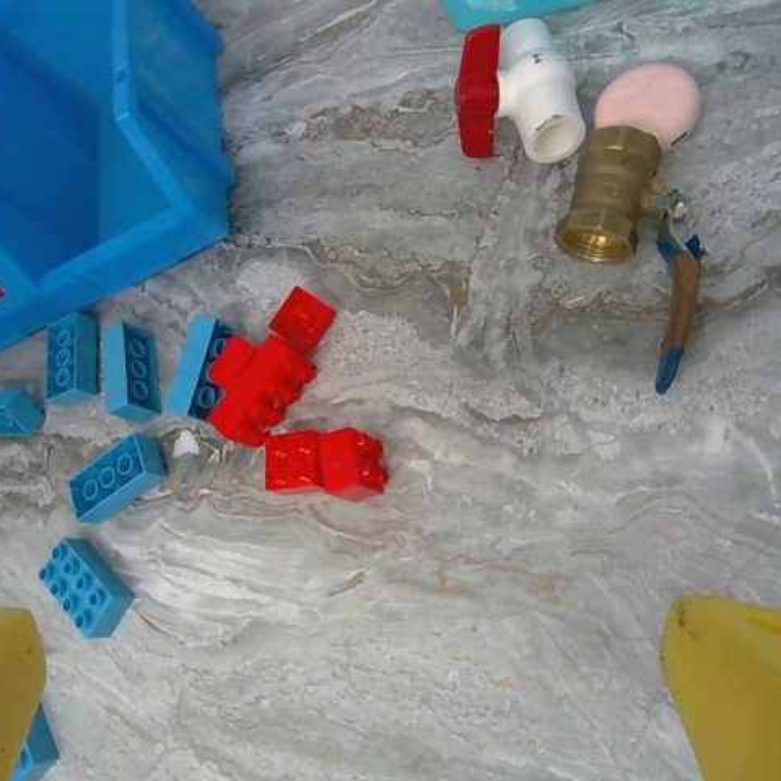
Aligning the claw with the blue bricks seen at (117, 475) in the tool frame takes 0.146 m left and 0.150 m down.
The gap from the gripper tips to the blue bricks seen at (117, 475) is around 0.346 m.
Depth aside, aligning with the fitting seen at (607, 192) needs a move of 0.122 m right and 0.030 m up.
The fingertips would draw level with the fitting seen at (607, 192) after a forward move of 0.237 m.
